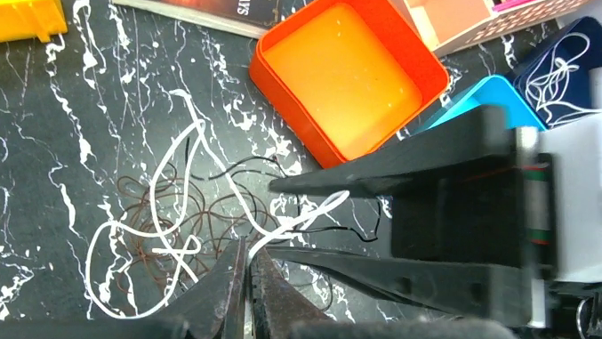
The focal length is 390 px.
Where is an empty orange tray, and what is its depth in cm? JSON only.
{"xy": [346, 76], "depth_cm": 50.6}
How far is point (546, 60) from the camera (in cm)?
55.8
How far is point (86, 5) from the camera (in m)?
0.462
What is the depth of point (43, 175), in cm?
42.5
